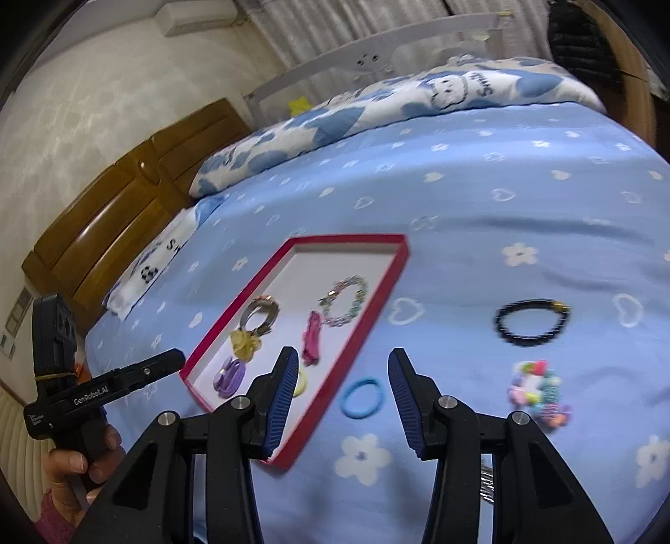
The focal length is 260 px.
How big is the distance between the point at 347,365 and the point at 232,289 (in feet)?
1.023

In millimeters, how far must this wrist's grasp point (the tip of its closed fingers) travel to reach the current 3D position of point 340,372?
101

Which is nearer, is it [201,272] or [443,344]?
[443,344]

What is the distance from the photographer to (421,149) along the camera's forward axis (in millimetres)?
540

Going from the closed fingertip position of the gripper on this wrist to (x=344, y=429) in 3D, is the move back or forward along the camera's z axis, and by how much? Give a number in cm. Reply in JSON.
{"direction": "forward", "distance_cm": 6.1}

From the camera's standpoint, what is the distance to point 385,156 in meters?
0.591

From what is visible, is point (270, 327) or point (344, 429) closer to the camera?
point (344, 429)

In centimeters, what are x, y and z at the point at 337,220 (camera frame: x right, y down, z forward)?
(-0.5, -12.1, 45.6)

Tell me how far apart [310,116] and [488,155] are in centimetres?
93.2

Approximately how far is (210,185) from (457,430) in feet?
4.875

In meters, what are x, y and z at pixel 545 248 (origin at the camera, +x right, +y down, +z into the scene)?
(0.234, -0.044, 0.223)

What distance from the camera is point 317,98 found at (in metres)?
1.379

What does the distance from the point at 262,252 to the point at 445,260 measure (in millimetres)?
358

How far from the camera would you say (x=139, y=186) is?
1.002 metres

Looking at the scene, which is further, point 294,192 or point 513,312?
point 294,192

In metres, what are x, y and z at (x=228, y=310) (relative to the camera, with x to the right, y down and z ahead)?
(-0.163, 0.034, 0.353)

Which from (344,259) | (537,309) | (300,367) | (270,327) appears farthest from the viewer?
(344,259)

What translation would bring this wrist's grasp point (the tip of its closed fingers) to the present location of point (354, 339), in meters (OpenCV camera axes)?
(0.012, 0.012, 0.106)

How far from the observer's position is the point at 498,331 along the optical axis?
196 mm

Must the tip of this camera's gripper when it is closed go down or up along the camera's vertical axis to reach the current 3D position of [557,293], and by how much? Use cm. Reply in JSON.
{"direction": "up", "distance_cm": 3.0}

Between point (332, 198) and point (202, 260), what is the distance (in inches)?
16.00

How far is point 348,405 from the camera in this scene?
20.5 centimetres

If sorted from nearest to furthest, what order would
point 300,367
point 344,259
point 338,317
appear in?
1. point 300,367
2. point 338,317
3. point 344,259

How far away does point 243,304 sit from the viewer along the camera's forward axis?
0.370m

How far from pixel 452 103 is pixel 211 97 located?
172.3 centimetres

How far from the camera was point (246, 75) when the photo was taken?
161.1 cm

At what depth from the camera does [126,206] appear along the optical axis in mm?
950
